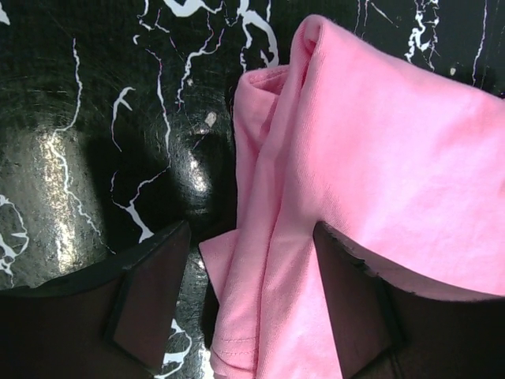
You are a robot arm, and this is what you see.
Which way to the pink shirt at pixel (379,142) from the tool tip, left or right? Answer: right
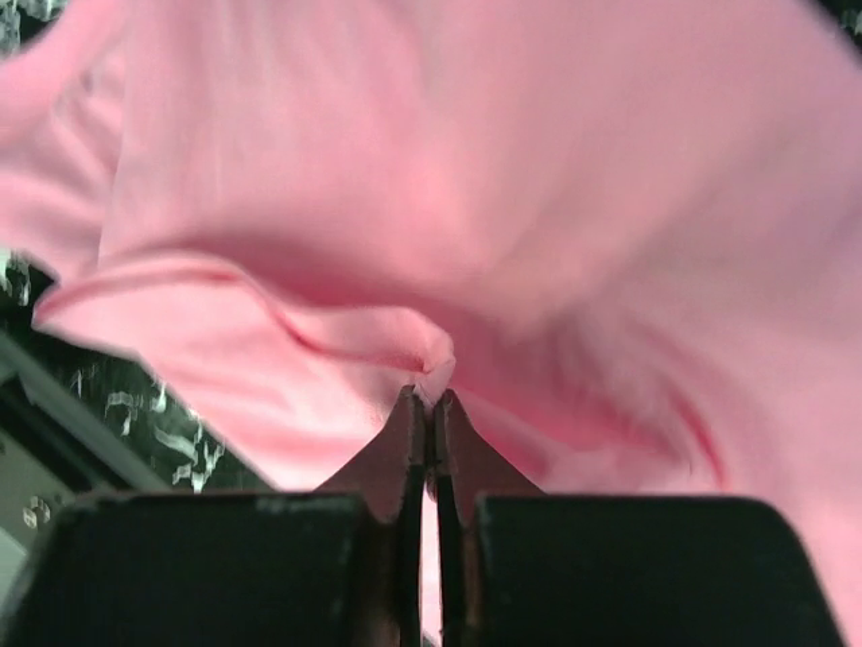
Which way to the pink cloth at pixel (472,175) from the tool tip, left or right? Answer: right
